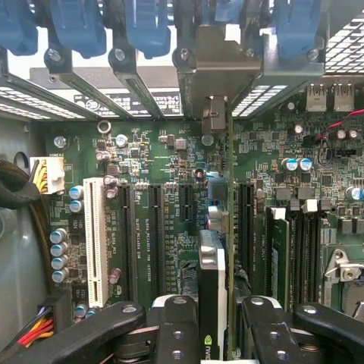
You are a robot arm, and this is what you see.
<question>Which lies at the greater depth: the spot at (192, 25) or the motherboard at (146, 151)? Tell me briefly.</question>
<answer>The more distant is the motherboard at (146, 151).</answer>
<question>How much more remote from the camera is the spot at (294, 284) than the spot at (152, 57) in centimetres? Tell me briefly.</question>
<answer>Something like 11.4 cm.</answer>
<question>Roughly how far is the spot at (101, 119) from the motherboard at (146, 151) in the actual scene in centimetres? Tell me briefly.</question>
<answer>Approximately 3.7 cm.</answer>
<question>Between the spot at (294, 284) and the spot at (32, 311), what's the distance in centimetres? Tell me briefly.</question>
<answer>Just about 17.9 cm.</answer>
